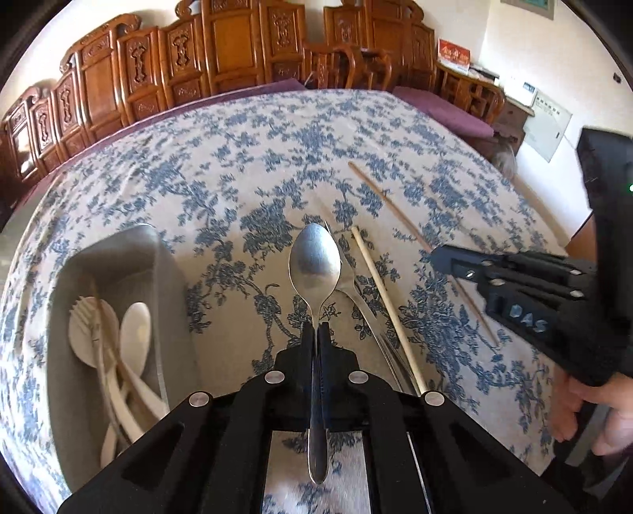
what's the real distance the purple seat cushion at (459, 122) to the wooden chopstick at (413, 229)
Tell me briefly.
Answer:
Roughly 0.895 metres in a straight line.
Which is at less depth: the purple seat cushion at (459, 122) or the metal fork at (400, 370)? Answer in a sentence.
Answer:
Pretty sure it's the metal fork.
